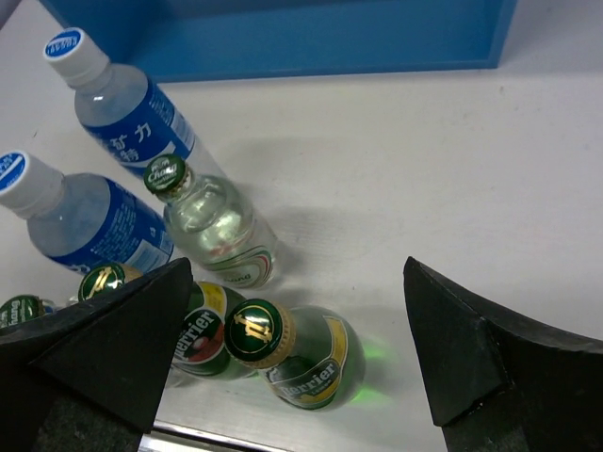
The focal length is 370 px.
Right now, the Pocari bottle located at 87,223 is 143 mm from the gripper tips.
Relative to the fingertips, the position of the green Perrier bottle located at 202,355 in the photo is lower.
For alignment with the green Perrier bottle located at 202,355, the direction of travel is left.
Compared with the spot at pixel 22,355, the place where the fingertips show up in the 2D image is higher.
